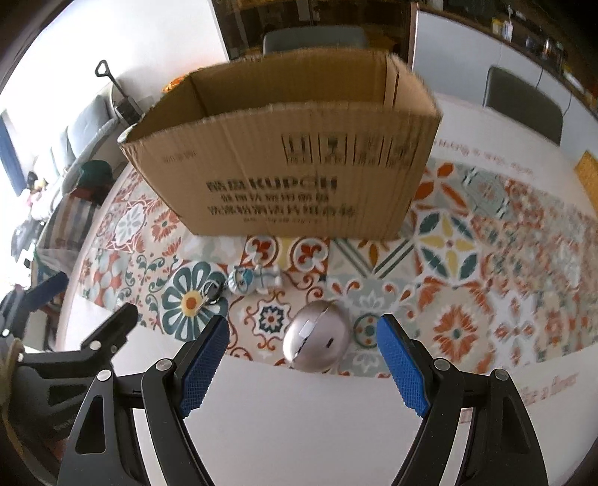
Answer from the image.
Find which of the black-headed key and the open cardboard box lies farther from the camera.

The black-headed key.

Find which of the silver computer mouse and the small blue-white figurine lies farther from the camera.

The small blue-white figurine.

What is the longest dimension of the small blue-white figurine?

~2 in.

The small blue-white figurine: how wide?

~1 in.

